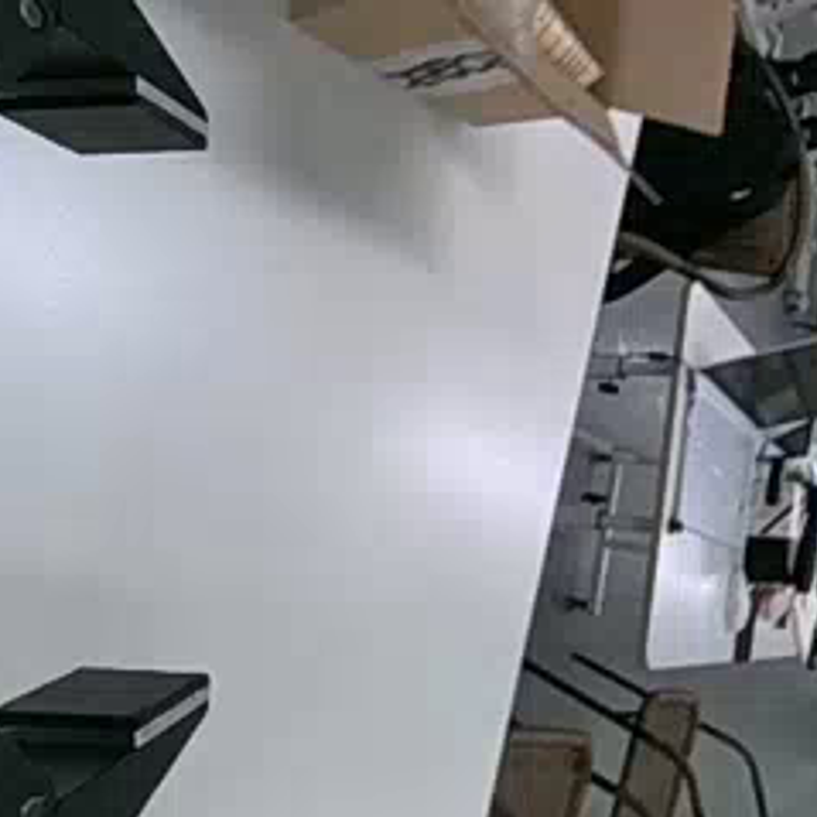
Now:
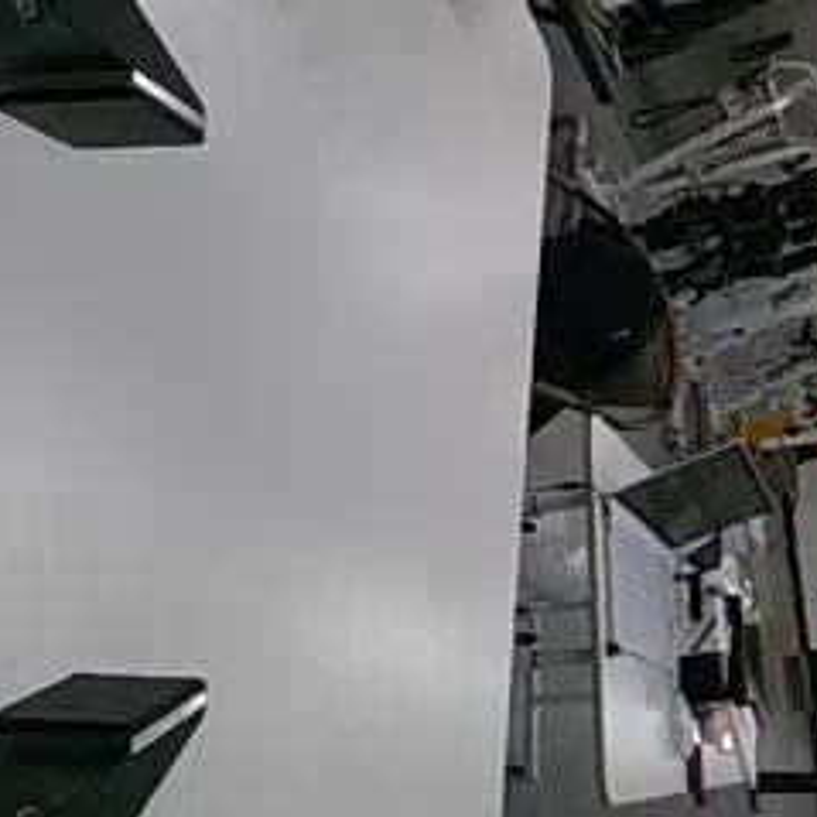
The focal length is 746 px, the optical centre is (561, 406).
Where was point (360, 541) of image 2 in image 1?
[384, 427]
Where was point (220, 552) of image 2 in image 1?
[218, 437]
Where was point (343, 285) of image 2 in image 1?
[390, 142]
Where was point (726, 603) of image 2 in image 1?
[806, 491]
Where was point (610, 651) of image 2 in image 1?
[672, 527]
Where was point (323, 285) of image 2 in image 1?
[364, 142]
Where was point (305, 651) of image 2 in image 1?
[310, 537]
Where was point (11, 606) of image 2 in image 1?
out of view
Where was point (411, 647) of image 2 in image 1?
[433, 534]
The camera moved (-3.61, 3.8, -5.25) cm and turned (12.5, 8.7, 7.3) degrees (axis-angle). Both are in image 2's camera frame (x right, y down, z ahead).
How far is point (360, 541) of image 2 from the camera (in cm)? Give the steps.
Match in image 1: (384, 427)
Lens distortion: small
With the camera's turn undone = (384, 427) rotated by (-12.5, -8.7, -7.3) degrees = (266, 631)
Shift in x = 266 - 360 = -94 px
Pixels from centre = 266 - 561 = -295 px
Depth = (focal length * move right - pixels from centre * move ahead) / shift = (746 * (-3.61) - (-295) * (-5.25)) / (-94) = (-2693.06 - 1548.75) / (-94) = -4241.81 / (-94) = 45.1 cm
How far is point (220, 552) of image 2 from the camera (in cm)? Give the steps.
Match in image 1: (218, 437)
Lens distortion: small
With the camera's turn undone = (218, 437) rotated by (-12.5, -8.7, -7.3) degrees = (69, 673)
Shift in x = 69 - 220 = -151 px
Pixels from centre = 69 - 561 = -492 px
Depth = (focal length * move right - pixels from centre * move ahead) / shift = (746 * (-3.61) - (-492) * (-5.25)) / (-151) = (-2693.06 - 2583) / (-151) = -5276.06 / (-151) = 34.9 cm
